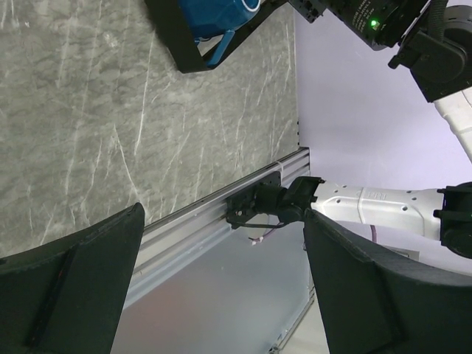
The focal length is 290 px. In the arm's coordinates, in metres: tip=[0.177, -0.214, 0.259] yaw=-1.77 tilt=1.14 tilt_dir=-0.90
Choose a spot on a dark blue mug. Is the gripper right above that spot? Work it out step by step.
Dark blue mug: at (210, 18)
Where the gripper would land: (33, 178)
Error right in the image ≈ 0.150 m
Error up in the image ≈ 0.180 m
Image right, in the arm's axes = (cos(yaw), sin(yaw)) = (cos(-1.77), sin(-1.77)) = (-0.198, -0.980)
Image up, in the arm's axes = (-sin(yaw), cos(yaw)) = (0.980, -0.198)
Move = error right · image right + error up · image up = 0.150 · (-0.198, -0.980) + 0.180 · (0.980, -0.198) = (0.147, -0.183) m
New position = tip + move = (0.177, -0.214) + (0.147, -0.183) = (0.324, -0.397) m
Length of the move = √(0.147² + (-0.183)²) = 0.235 m
Lined up (within 0.02 m)? 0.235 ≥ 0.02, so no
